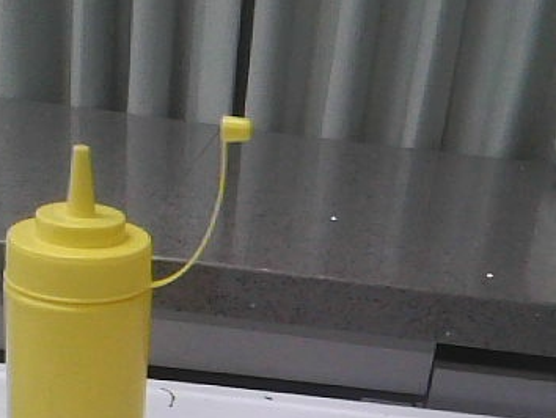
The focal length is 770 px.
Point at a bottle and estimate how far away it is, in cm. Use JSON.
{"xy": [79, 260], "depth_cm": 30.9}
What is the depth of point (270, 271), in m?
0.532
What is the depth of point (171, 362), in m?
0.569
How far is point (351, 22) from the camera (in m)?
1.051
